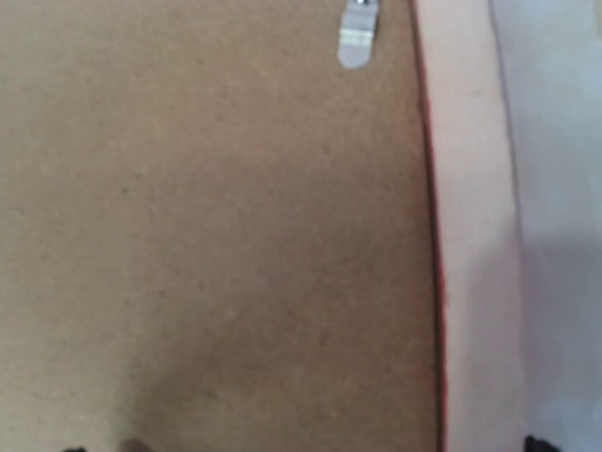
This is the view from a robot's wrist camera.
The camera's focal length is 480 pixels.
1. please estimate depth for the spot at (148, 127)
Give it in m.
about 0.115 metres
2. Depth estimate for the spot at (528, 191), please. Give it in m.
about 0.107 metres
3. For this image, determine the depth of the spot at (569, 241). Give it in m.
about 0.103 metres
4. Compute the depth of the spot at (206, 189) in camera coordinates. Give it in m.
about 0.111 metres
5. Estimate depth: the spot at (56, 261). Give it in m.
about 0.114 metres
6. i need the depth for the spot at (148, 32)
Give it in m.
about 0.119 metres
7. Distance, the spot at (321, 91) to the spot at (148, 32) (m)?
about 0.050 metres
8. Camera distance of the spot at (321, 91) (m)?
about 0.110 metres
